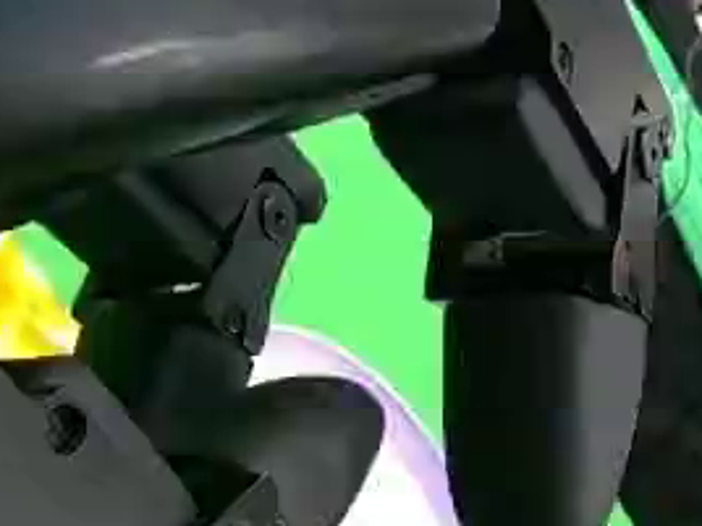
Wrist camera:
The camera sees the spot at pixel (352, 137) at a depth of 24in.
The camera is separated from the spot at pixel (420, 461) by 18in.
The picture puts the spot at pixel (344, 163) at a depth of 23in.
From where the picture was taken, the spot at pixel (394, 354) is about 20in away.
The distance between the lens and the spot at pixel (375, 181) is 24in.
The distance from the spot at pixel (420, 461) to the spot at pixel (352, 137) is 9in.
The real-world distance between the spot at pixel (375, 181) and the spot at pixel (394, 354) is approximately 5in.
